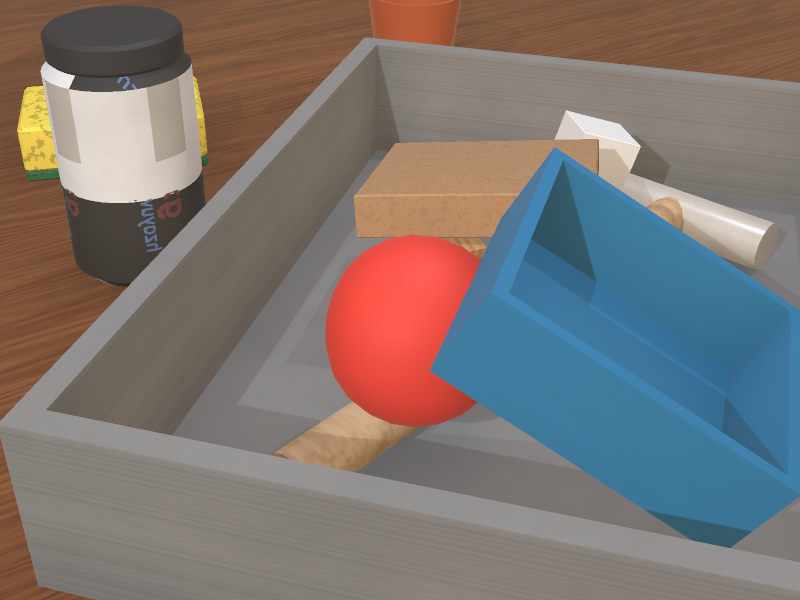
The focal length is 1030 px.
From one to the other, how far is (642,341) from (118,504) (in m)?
0.202

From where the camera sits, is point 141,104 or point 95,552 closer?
point 95,552

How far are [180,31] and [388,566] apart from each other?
0.975 feet

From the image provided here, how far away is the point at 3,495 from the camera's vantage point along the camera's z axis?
0.412 m

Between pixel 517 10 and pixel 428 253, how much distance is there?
63.7 cm

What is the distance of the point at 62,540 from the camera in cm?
35.6

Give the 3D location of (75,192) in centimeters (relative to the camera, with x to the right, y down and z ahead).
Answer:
(-16.2, -5.4, 51.6)

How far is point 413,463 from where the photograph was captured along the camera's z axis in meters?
0.427

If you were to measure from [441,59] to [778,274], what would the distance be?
23.8cm

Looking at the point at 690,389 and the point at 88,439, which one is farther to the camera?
the point at 690,389

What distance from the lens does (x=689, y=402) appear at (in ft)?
1.273

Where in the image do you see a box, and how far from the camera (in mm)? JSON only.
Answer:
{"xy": [454, 185], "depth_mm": 462}

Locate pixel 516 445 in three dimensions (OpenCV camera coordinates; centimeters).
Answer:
(4.9, 6.2, 43.7)

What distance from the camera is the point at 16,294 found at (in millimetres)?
537

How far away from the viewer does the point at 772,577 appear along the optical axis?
283mm

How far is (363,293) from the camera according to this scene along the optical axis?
0.373 meters

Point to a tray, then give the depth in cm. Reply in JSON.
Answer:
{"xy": [649, 331], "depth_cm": 40.7}

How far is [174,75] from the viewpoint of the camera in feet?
1.628

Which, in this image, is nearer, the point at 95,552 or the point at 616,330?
the point at 95,552
